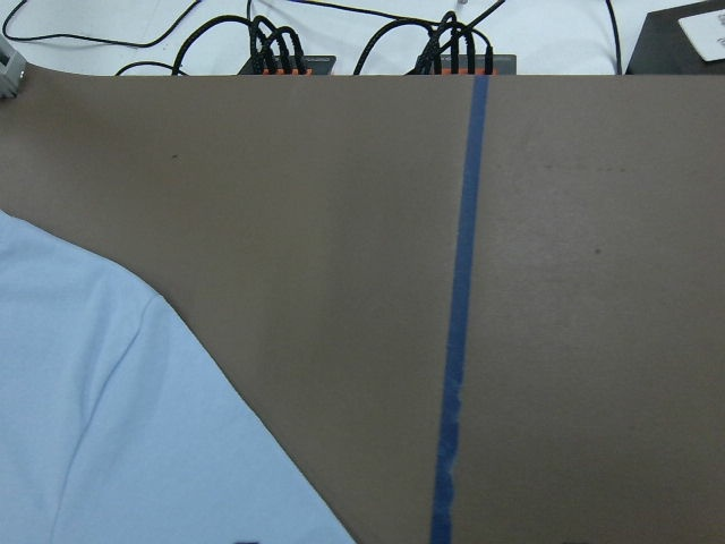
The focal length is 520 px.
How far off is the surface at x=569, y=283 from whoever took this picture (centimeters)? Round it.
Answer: 30 centimeters
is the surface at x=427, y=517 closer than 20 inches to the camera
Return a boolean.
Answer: true
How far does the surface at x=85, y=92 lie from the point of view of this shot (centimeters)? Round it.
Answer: 43 centimeters
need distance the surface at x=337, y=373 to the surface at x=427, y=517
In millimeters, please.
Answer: 88 millimeters
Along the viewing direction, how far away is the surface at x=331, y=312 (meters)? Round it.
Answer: 0.31 meters
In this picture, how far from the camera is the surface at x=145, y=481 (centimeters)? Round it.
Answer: 29 centimeters
